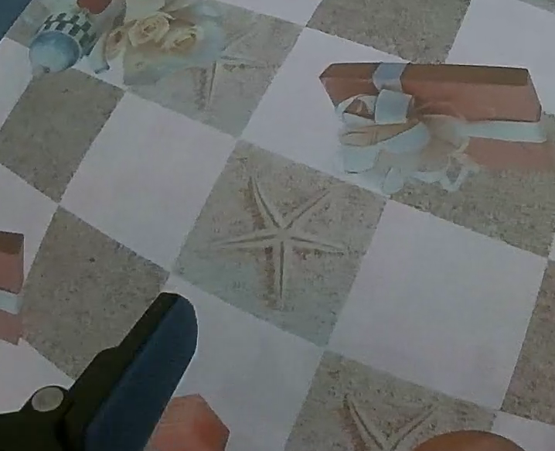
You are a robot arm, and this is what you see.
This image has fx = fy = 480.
How far is the spot at [382, 117] from the spot at [294, 328]?
Options: 19.6 centimetres | 9.1 centimetres
-> 9.1 centimetres
What's the spatial distance between the spot at [188, 214] and the spot at [151, 288]?
Options: 3.3 centimetres | 23.1 centimetres | 6.3 centimetres | 12.1 centimetres
-> 3.3 centimetres
What's the distance from my viewpoint to the spot at [104, 118]?
Options: 11.7 centimetres | 21.2 centimetres
-> 21.2 centimetres
